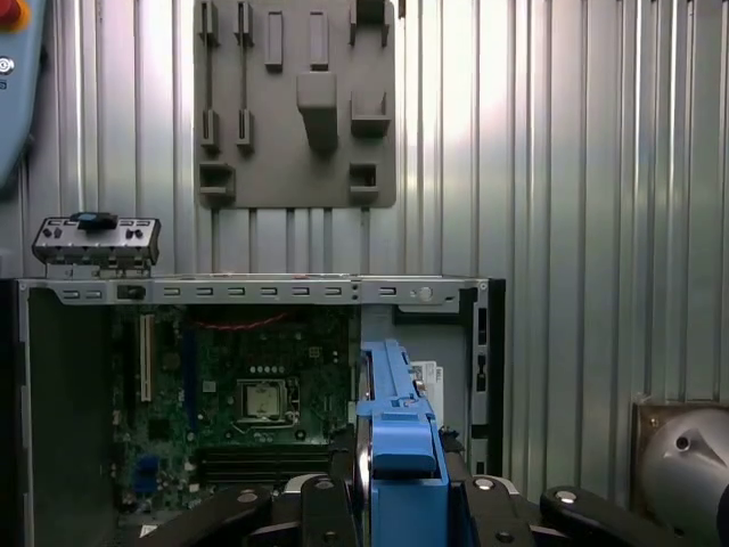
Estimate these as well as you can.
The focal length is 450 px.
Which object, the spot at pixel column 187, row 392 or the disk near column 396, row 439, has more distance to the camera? The spot at pixel column 187, row 392
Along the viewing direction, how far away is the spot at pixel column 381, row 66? Approx. 18.6in
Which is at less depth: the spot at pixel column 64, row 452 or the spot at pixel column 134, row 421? The spot at pixel column 64, row 452
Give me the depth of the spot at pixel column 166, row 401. Approx. 18.1in
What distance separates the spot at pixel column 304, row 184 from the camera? Approx. 18.7in
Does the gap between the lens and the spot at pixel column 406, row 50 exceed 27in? No
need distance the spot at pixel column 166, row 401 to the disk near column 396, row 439 Approx. 15.9in
